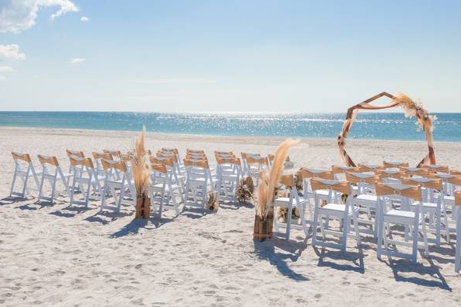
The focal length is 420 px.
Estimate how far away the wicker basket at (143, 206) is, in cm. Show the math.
Endpoints: (144, 194), (143, 219)
Actual size ≈ 38.1 cm
Apparent size = √((144 - 143)² + (219 - 194)²) = 25 px
Distance from the camera = focal length × actual size / apparent size = 420 × 38.1 / 25 = 640.1 cm
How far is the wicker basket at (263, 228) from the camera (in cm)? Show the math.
Endpoints: (263, 215), (263, 241)
Actual size ≈ 33.4 cm
Apparent size = 241 - 215 = 26 px
Distance from the camera = focal length × actual size / apparent size = 420 × 33.4 / 26 = 539.5 cm
